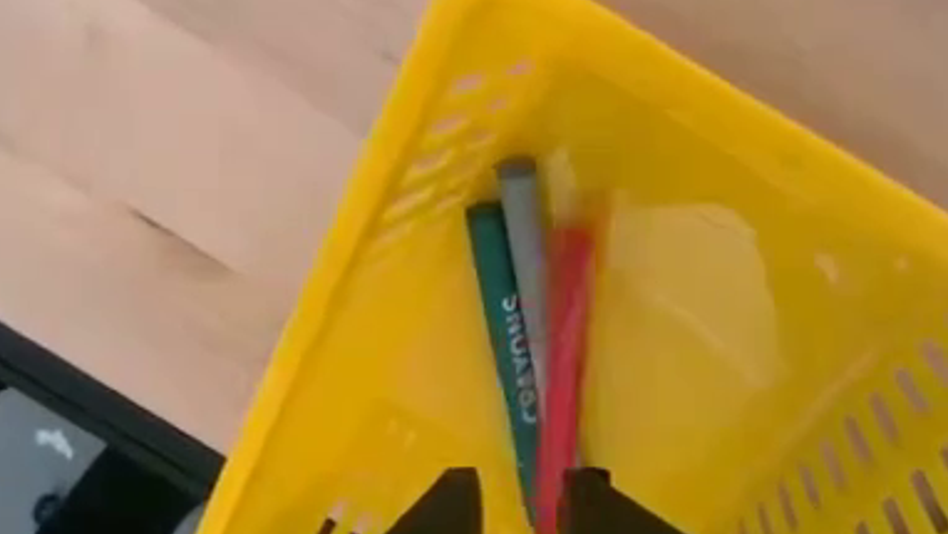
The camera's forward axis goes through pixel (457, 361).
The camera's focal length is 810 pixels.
### Where does the grey crayon lie, in centimeters, relative to the point between the gripper's closed fingertips? Use camera axes x right, y down, z forward.
(0.3, -5.6, 4.9)

